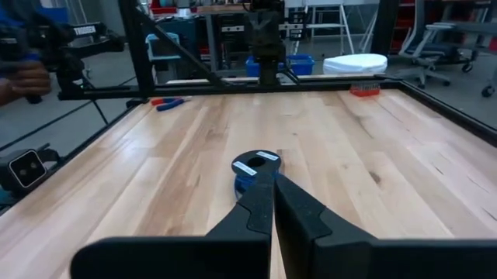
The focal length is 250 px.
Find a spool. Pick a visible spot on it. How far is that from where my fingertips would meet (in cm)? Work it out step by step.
Where the fingertips would meet: pixel (274, 183), depth ≈ 10.9 cm
Spool: pixel (258, 161), depth ≈ 35.1 cm
Ahead = object depth - fingertip depth = 35.1 - 10.9 = 24.2 cm
Right of the fingertips ≈ 0.1 cm
Down from the fingertips ≈ 1.0 cm
Total distance = √(ahead² + right² + down²) = √(24.2² + 0.1² + 1.0²) = 24.2 cm
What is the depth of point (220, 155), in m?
0.428
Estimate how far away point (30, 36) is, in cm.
60.2
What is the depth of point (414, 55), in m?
2.995
